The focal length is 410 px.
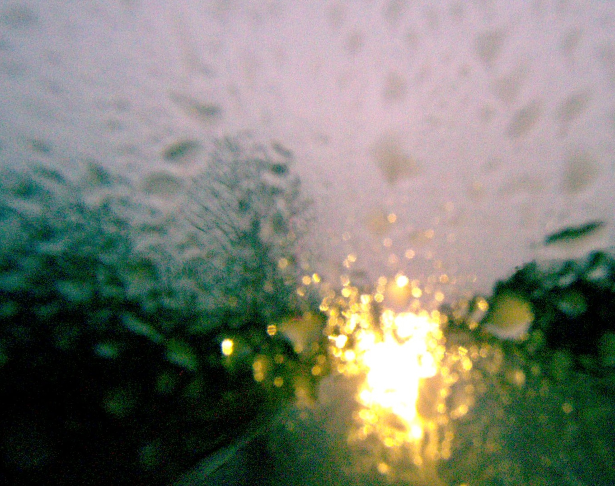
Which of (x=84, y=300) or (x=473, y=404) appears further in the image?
(x=84, y=300)

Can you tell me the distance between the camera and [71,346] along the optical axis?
4431 cm

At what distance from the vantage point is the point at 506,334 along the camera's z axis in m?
33.8

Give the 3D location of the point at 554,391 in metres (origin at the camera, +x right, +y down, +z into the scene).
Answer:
(6.05, 3.54, 8.70)

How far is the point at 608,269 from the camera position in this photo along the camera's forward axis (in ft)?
81.6

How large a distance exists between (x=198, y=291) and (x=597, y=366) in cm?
7193

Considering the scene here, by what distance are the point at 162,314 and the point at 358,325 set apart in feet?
106

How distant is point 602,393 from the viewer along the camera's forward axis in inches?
319

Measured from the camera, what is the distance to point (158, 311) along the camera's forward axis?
72380 mm

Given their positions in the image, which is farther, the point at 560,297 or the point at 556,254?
the point at 556,254

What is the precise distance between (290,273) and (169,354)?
10348 mm

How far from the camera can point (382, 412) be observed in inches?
293

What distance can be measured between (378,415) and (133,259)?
231ft

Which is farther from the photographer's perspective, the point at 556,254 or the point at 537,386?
the point at 556,254

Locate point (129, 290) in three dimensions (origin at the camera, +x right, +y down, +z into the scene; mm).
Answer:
(-25980, 7786, 69028)

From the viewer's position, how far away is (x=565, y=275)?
85.4 ft

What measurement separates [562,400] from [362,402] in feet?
14.6

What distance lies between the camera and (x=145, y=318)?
71451 mm

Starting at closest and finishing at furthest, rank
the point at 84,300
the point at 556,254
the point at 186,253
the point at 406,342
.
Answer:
the point at 406,342, the point at 556,254, the point at 84,300, the point at 186,253

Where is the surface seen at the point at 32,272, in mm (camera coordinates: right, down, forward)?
(-12286, 1651, 22175)

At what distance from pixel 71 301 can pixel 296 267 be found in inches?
1398

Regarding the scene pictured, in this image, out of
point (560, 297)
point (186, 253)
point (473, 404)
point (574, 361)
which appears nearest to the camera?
point (473, 404)

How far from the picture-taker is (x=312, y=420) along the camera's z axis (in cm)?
719
